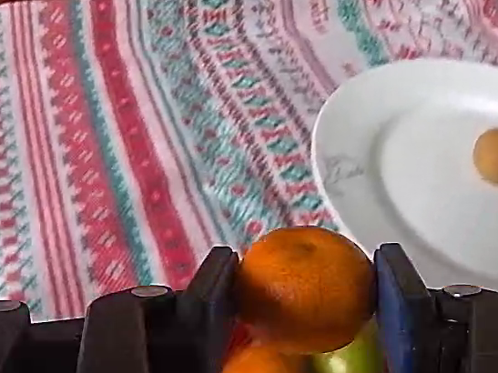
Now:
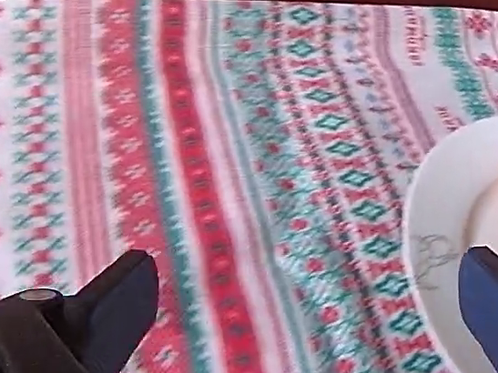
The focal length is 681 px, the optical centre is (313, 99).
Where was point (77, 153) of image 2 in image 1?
[30, 127]
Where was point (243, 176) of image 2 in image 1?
[172, 129]
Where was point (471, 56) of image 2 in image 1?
[371, 22]
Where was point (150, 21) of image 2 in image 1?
[84, 18]
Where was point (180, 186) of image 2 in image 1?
[119, 142]
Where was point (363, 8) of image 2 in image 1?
out of view
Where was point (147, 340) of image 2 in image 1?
[98, 258]
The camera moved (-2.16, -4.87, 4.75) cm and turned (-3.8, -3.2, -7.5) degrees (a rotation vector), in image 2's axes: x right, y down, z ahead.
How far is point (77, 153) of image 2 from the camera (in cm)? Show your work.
In image 1: (30, 127)
Lens distortion: too large to triangulate
Estimated depth: about 28.3 cm
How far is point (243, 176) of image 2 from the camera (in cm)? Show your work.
In image 1: (172, 129)
Lens distortion: small
Without the rotation = (172, 129) rotated by (3.8, 3.2, 7.5) degrees = (211, 68)
Parallax in y = 68 - 176 = -108 px
Pixels from centre = 68 - 99 = -31 px
Depth = (focal length * move down - pixels from centre * move ahead) / parallax = (681 * (-4.87) - (-31) * 4.75) / (-108) = (-3316.47 - (-147.25)) / (-108) = -3169.22 / (-108) = 29.3 cm
